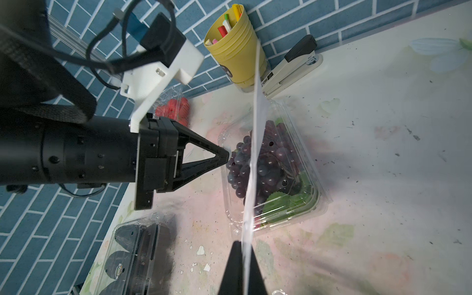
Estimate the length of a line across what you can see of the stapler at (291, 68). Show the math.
Actual span ≈ 5.9 cm
Edge pixels: (283, 59), (300, 78)
Apparent span = √((300 − 283)² + (78 − 59)²) = 25 px
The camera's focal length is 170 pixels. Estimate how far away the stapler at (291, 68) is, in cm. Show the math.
Distance = focal length × actual span ÷ apparent span = 170 × 5.9 ÷ 25 = 40.1 cm
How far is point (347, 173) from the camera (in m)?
0.266
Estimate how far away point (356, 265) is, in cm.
21.7
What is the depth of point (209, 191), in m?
0.411
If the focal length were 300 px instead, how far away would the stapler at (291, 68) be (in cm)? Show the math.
Distance = focal length × actual span ÷ apparent span = 300 × 5.9 ÷ 25 = 70.8 cm
